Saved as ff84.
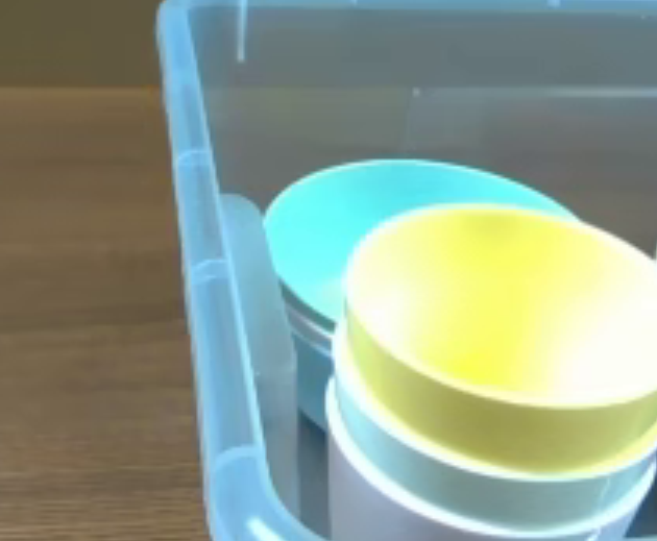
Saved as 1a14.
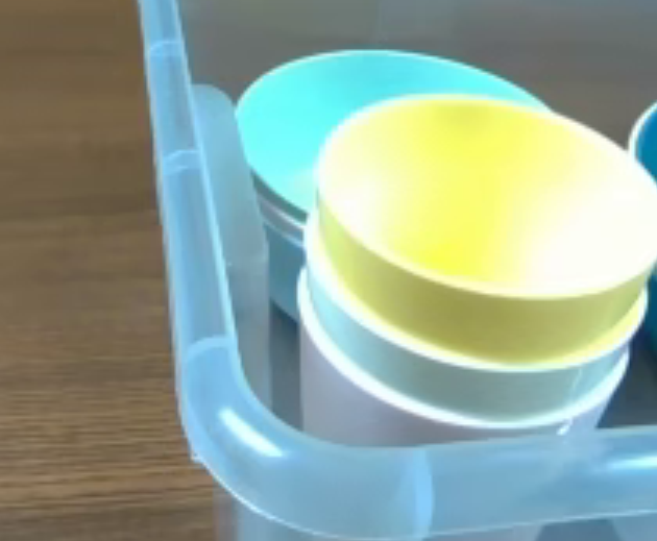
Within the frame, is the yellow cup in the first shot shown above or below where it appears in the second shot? below
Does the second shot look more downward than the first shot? yes
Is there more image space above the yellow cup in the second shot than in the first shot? no
